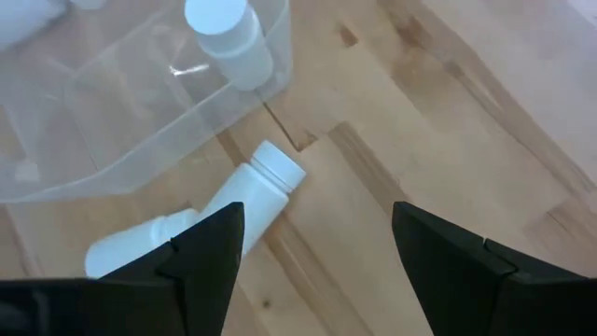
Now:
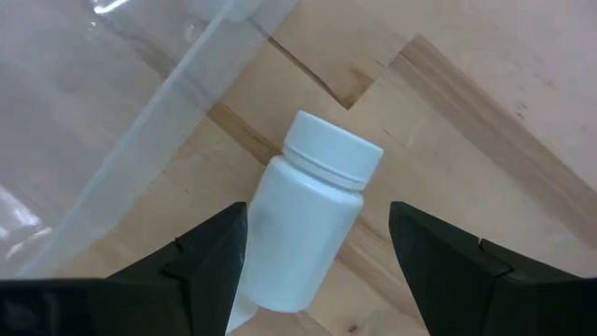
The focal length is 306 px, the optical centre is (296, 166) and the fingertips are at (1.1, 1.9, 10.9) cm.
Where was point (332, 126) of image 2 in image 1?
[280, 151]
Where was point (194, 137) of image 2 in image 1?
[204, 147]
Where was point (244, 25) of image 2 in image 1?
[250, 92]
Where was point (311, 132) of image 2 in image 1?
[268, 152]
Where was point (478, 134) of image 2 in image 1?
[371, 185]
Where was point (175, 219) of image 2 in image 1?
[175, 194]
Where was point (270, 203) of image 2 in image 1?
[233, 186]
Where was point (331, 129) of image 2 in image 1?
[279, 152]
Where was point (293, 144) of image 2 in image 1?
[257, 156]
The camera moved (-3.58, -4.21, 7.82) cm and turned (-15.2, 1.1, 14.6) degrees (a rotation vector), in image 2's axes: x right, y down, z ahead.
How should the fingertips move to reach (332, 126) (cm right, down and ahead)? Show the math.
Match in image 1: (280, 151)
Lens distortion: small
Corrected for the turn = (280, 151) rotated by (15.2, -1.1, -14.6) degrees = (259, 73)
Parallax in x = 259 - 332 = -73 px
Pixels from centre = 259 - 296 = -37 px
Depth = (focal length * move right - pixels from centre * move ahead) / parallax = (306 * (-3.58) - (-37) * 7.82) / (-73) = (-1095.48 - (-289.34)) / (-73) = -806.14 / (-73) = 11.0 cm
Right of the camera = (x - centre x) * depth / focal length = (332 - 296) * 11.0 / 306 = 1.3 cm
Down from the camera = (y - centre y) * depth / focal length = (126 - 166) * 11.0 / 306 = -1.4 cm
From the fingertips = (right, down, depth) - fingertips = (1.3, -1.4, 11.0) - (1.1, 1.9, 10.9) = (0.2, -3.3, 0.1) cm
Would the fingertips close on that exact spot? no
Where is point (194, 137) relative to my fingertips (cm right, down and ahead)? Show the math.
Match in image 1: (204, 147)
Lens distortion: small
Corrected for the turn = (204, 147) rotated by (15.2, -1.1, -14.6) degrees = (181, 89)
Parallax in y = 89 - 137 = -48 px
Pixels from centre = 89 - 166 = -77 px
Depth = (focal length * move down - pixels from centre * move ahead) / parallax = (306 * (-4.21) - (-77) * 7.82) / (-48) = (-1288.26 - (-602.14)) / (-48) = -686.12 / (-48) = 14.3 cm
Right of the camera = (x - centre x) * depth / focal length = (194 - 296) * 14.3 / 306 = -4.8 cm
Down from the camera = (y - centre y) * depth / focal length = (137 - 166) * 14.3 / 306 = -1.4 cm
From the fingertips = (right, down, depth) - fingertips = (-4.8, -1.4, 14.3) - (1.1, 1.9, 10.9) = (-5.9, -3.3, 3.4) cm
Would the fingertips close on that exact spot? no
